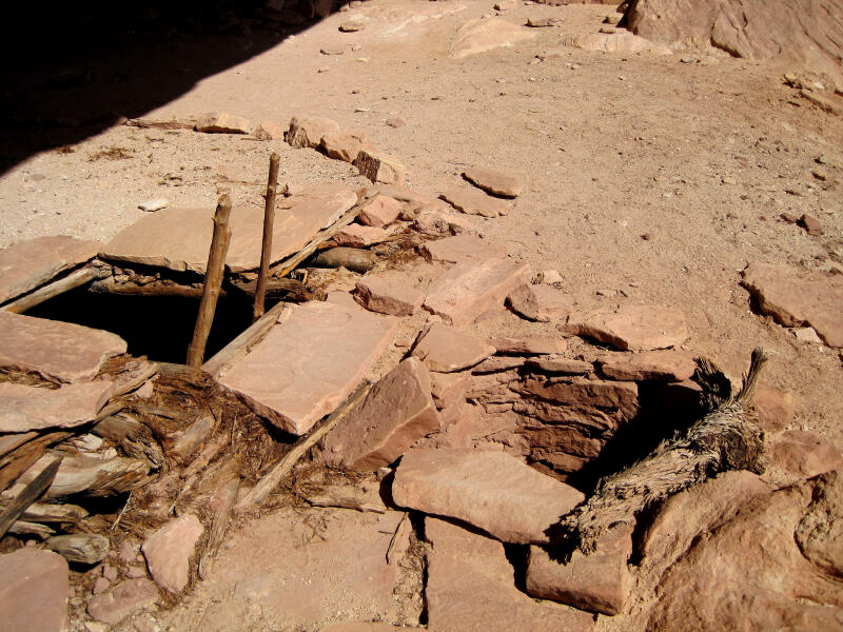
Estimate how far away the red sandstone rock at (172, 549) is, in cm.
292.6
